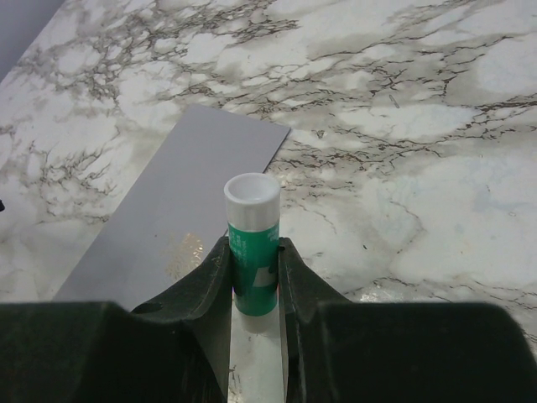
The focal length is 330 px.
I need the distance between the fingertips and the green glue stick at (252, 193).
a. 4 centimeters b. 2 centimeters c. 3 centimeters
a
